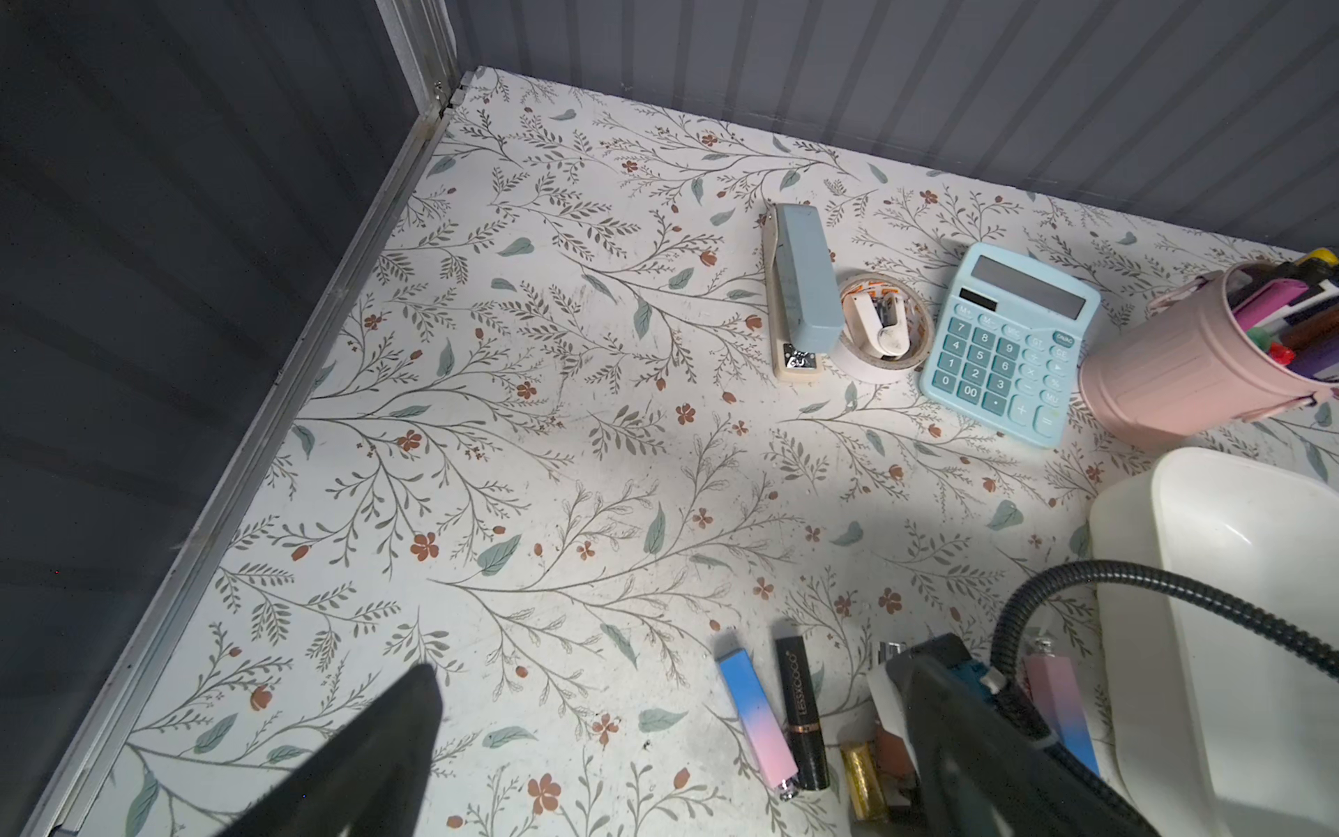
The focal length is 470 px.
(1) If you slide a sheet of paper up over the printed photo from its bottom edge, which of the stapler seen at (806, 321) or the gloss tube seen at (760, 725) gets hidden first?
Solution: The gloss tube.
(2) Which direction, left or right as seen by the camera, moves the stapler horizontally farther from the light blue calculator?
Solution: Left.
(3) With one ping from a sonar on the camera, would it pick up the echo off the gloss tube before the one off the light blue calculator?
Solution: Yes.
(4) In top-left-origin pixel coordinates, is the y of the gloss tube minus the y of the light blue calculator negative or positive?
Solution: Positive.
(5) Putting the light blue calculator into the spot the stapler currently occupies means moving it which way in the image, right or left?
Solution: Left.
